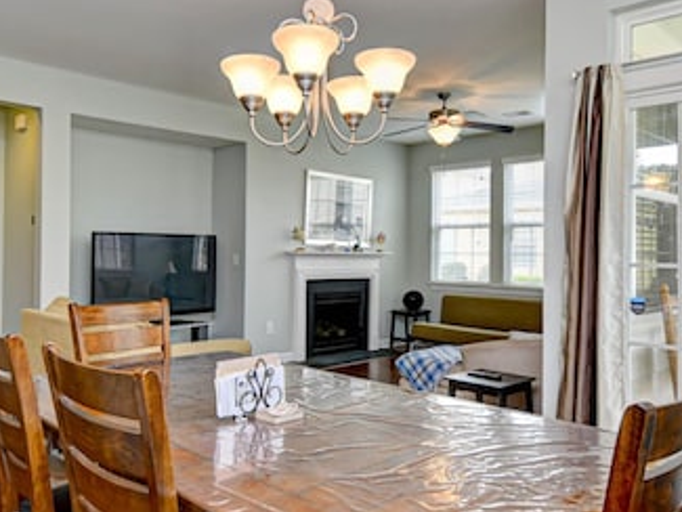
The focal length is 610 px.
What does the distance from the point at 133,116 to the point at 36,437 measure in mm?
4602

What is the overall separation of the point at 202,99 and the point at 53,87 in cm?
142

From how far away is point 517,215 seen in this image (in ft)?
24.5

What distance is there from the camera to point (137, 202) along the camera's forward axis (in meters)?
6.57

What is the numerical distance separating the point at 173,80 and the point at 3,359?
4.24 meters

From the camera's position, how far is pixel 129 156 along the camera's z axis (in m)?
6.48

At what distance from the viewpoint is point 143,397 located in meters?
1.12

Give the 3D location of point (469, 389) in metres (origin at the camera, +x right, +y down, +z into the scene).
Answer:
(0.83, 0.87, 3.92)

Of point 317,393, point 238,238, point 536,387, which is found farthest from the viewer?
point 238,238

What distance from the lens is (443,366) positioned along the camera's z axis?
14.9 feet

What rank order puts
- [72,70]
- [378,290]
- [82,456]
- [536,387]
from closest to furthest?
[82,456], [536,387], [72,70], [378,290]

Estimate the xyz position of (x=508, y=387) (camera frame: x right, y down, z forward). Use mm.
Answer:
(1061, 828, 3800)

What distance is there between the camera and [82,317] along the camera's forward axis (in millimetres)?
2515

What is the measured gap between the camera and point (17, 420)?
1676mm

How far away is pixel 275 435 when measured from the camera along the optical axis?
1.74 meters

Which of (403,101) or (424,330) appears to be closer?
(403,101)

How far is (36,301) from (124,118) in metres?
1.82

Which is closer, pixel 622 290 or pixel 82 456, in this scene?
pixel 82 456

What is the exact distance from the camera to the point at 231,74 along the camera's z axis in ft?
7.56

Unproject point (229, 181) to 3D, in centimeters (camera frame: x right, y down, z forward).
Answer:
(-125, -84, 686)

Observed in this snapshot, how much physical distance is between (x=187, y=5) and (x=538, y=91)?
3.35 m

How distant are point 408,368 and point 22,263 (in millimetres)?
3836

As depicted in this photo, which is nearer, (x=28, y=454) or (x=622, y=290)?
(x=28, y=454)
